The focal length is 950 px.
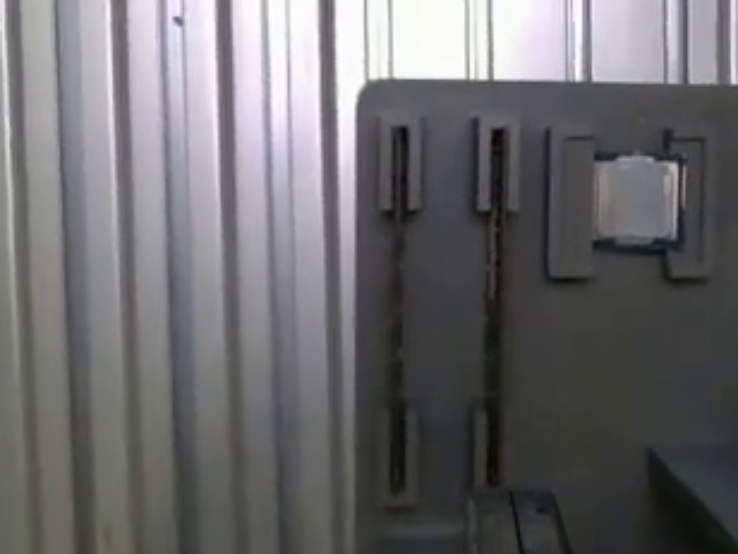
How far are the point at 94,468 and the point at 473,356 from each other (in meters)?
0.154

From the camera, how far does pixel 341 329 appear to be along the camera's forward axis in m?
0.374

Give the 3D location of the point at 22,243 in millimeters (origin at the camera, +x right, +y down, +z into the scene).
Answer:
(-132, -13, 373)

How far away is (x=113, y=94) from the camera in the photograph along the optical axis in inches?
14.39

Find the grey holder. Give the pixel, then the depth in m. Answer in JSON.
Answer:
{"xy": [633, 384], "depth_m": 0.366}

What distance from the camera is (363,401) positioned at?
0.368m

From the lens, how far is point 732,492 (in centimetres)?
31.4

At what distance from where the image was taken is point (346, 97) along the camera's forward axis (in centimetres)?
36.3

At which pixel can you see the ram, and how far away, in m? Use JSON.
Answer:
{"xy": [494, 322], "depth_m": 0.362}

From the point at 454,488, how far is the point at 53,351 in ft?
0.536

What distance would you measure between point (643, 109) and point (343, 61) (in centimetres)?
11.7

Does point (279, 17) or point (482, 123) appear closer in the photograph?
point (482, 123)

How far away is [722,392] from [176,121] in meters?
0.237

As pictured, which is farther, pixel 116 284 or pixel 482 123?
pixel 116 284

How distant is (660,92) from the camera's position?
0.354 meters

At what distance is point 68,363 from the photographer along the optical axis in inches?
14.86

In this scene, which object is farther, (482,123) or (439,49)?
(439,49)

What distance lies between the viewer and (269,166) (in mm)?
367

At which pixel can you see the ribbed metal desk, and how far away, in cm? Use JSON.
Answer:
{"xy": [37, 241], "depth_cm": 37.2}

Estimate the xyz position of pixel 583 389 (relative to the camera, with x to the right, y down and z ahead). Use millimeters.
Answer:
(84, 44, 367)
